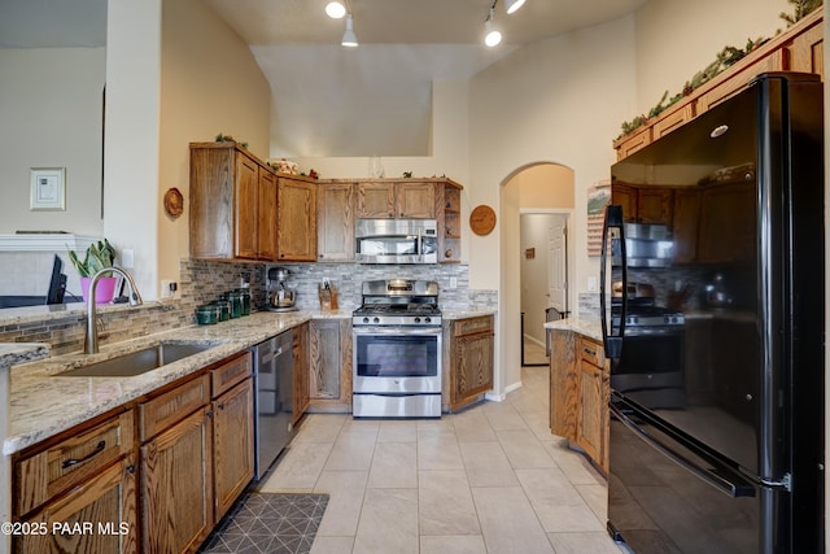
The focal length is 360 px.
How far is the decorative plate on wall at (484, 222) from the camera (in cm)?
381.1
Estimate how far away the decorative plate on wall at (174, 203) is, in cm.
239.6
